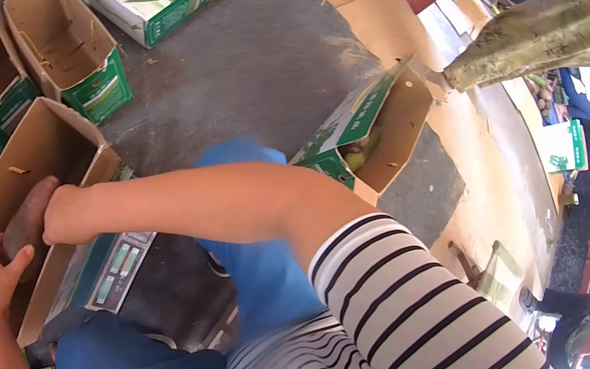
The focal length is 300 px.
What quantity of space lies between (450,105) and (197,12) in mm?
1083

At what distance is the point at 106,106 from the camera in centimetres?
59.0

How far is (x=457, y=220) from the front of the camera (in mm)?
1091

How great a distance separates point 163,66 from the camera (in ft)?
2.37

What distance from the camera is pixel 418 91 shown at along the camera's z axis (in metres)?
0.74

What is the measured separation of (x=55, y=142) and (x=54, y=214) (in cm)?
21.7

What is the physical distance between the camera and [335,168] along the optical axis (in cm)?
62.5

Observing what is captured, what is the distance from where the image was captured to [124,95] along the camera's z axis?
0.64 meters

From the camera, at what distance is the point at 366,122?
0.54m

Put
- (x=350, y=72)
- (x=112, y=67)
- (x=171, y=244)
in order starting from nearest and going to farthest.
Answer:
(x=112, y=67) → (x=171, y=244) → (x=350, y=72)

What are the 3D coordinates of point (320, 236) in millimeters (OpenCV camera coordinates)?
(20, 41, 235)

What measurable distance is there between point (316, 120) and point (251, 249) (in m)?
0.61

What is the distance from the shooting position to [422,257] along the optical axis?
0.19 meters

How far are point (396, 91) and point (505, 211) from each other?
3.290 feet

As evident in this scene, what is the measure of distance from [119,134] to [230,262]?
0.53 meters

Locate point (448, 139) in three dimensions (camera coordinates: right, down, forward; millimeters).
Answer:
(641, -183, 1119)

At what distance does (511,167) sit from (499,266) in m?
0.84

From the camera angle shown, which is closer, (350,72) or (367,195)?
(367,195)

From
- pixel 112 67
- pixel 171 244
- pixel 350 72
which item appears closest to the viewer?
pixel 112 67

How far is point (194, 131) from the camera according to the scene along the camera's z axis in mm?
738

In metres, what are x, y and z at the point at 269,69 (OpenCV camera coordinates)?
(-0.070, -0.336, 0.825)

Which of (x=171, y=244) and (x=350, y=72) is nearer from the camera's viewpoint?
(x=171, y=244)
